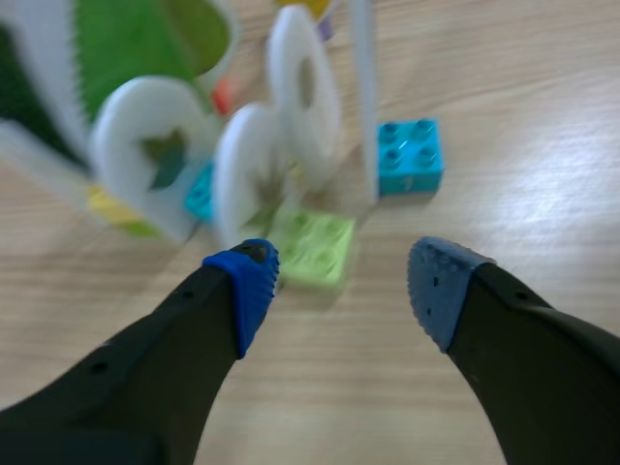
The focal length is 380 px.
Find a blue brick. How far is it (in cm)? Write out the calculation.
Location: (412, 156)
Edges: (406, 122), (411, 193)
Size in pixels = √((411 − 406)² + (193 − 122)²) = 71 px
Physical size ≈ 3.6 cm
Depth = focal length × physical size / size in pixels = 380 × 3.6 / 71 = 19.3 cm
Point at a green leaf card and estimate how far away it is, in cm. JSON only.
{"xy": [146, 49], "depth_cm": 15.3}
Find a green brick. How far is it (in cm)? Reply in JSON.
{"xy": [310, 250], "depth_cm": 17.2}
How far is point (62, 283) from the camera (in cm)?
22.3
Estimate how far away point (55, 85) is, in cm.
13.3
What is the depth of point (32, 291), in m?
0.226
